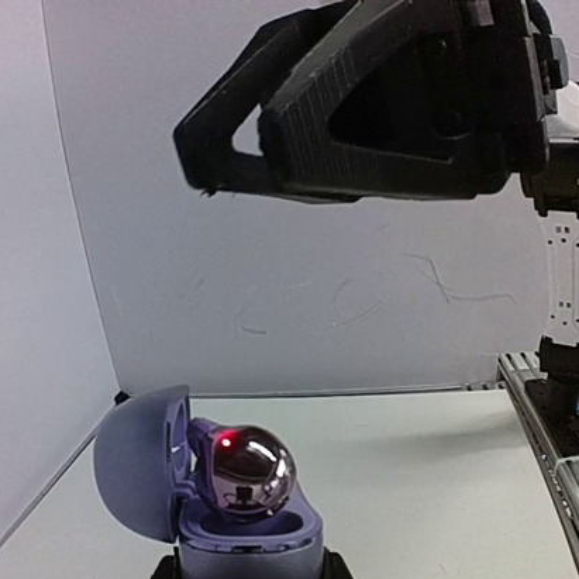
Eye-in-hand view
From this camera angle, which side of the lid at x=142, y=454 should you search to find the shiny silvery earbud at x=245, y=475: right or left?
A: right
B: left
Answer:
A
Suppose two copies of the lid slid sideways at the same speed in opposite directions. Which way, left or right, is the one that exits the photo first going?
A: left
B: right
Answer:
A
